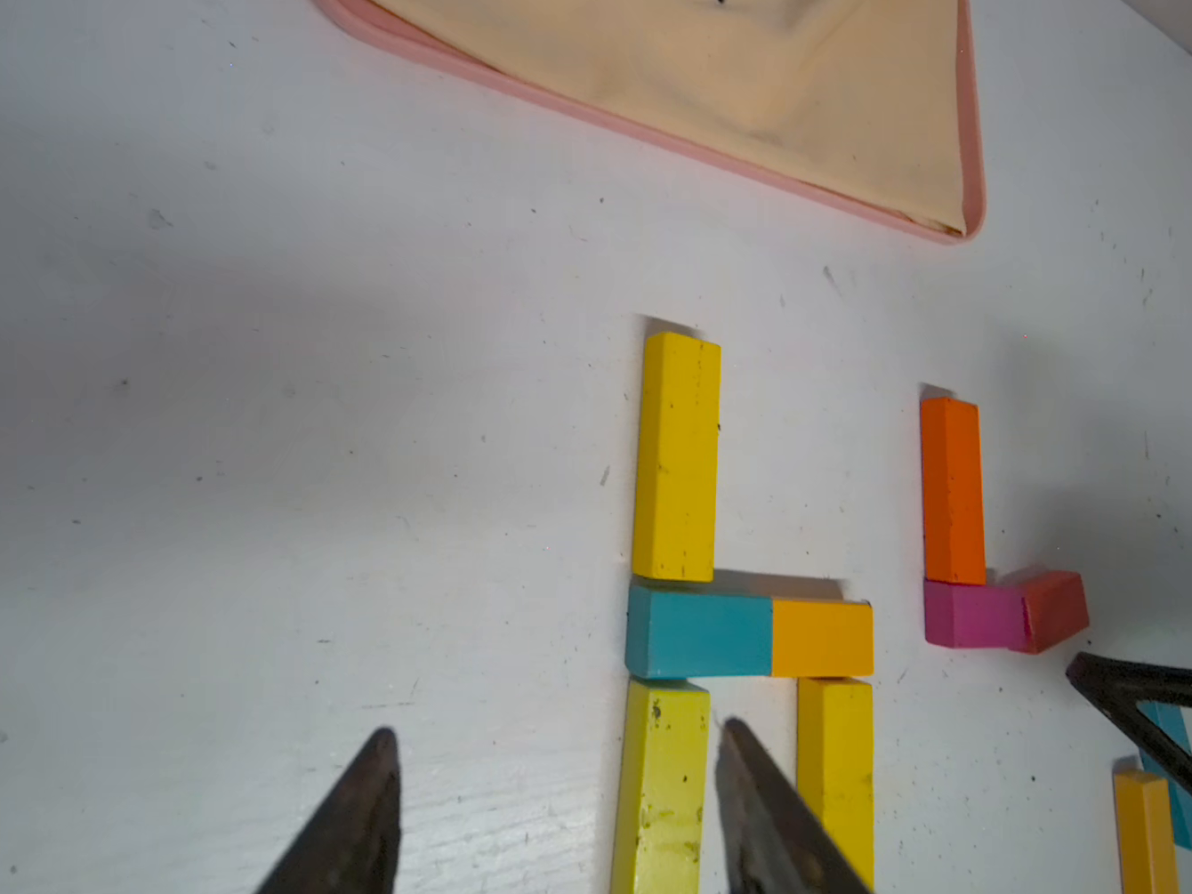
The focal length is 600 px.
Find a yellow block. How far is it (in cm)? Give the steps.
Pixel: (685, 362)
Edges: (672, 579), (682, 336)
Span in pixels = √((682 - 672)² + (579 - 336)²) = 243 px
Real span ≈ 8.9 cm
Depth = focal length × real span / span in pixels = 600 × 8.9 / 243 = 22.0 cm
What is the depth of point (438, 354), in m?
0.211
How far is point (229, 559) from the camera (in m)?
0.176
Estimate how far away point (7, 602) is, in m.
0.153
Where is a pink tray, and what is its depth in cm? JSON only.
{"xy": [365, 21], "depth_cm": 20.5}
